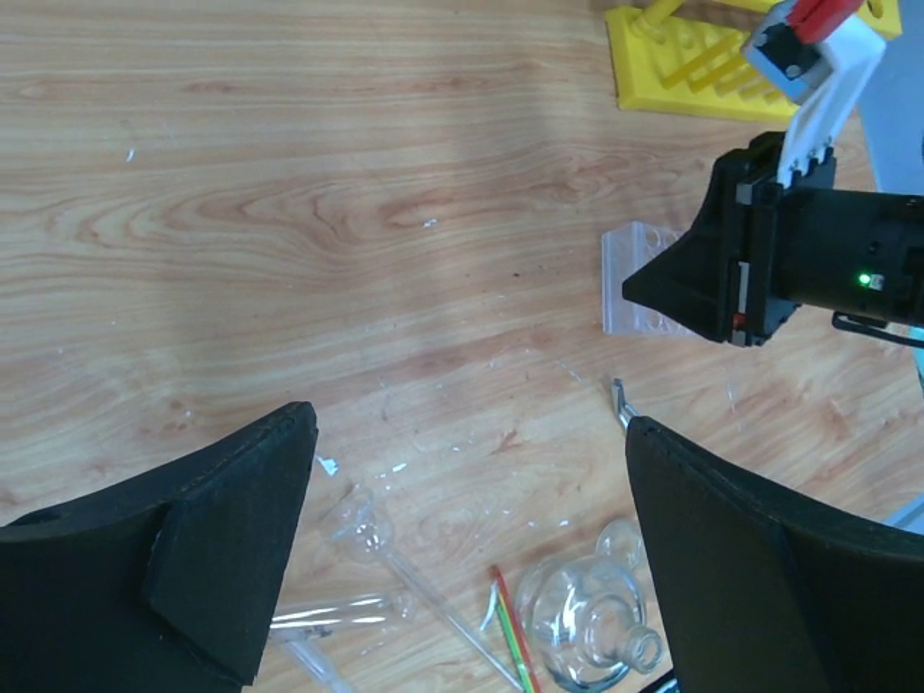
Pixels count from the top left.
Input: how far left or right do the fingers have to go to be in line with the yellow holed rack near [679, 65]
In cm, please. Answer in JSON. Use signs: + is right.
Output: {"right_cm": 16}
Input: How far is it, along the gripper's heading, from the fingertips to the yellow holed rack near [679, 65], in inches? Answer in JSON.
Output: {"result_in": 15}
